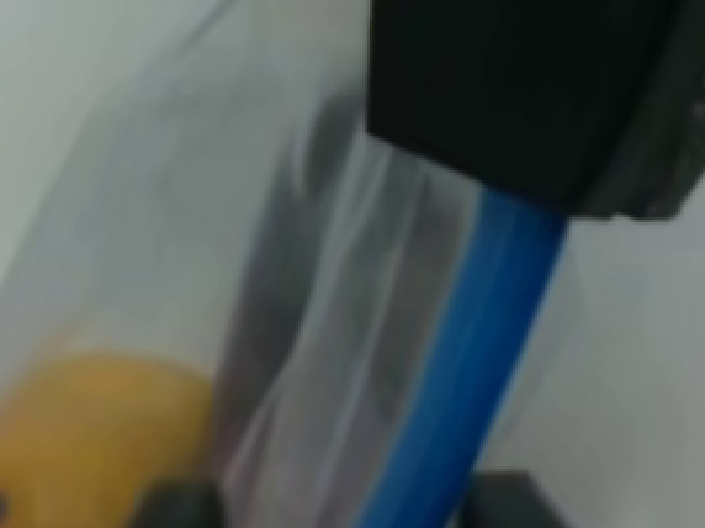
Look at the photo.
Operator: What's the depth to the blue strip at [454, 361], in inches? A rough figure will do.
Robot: 4 inches
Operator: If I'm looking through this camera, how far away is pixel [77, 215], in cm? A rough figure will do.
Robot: 38 centimetres
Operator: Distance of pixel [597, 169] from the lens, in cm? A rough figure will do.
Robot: 9 centimetres
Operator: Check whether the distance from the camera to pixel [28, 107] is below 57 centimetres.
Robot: Yes
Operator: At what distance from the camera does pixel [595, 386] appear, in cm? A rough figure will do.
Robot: 27 centimetres
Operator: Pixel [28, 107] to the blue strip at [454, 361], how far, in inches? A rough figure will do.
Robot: 12 inches
